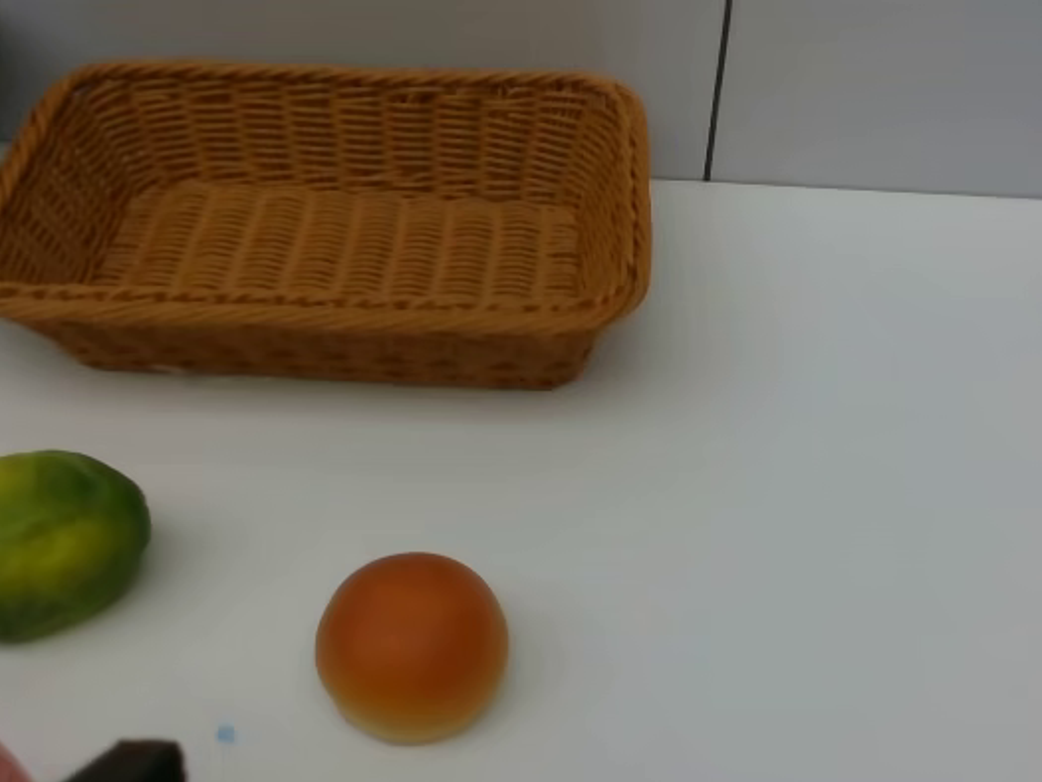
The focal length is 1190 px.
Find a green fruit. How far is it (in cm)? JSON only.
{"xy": [48, 526], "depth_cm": 41.3}
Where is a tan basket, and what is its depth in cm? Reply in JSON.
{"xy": [413, 227], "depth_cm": 61.4}
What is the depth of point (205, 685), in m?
0.432
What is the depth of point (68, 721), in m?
0.422
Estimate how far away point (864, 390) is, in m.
0.544
